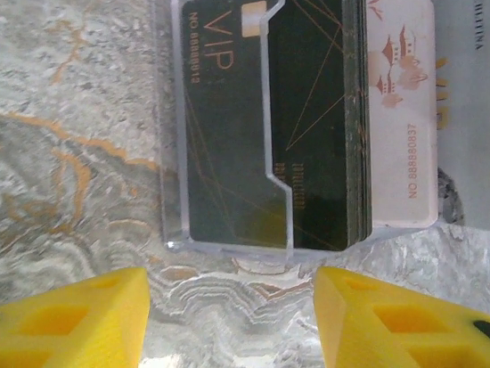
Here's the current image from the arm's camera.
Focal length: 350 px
Which side of the pale grey card located at [467, 110] do I nudge, right or left, so it ends up closer to the middle of the image? right
Relative to the pink-white card located at [404, 101], is a leftward gripper move in the camera view a move toward or away from it? away from
Counting pixel columns from the left edge, does the pink-white card located at [404, 101] come after the middle column? yes
To back off from the pale grey card located at [467, 110], should the gripper head right or left in the camera's view? left
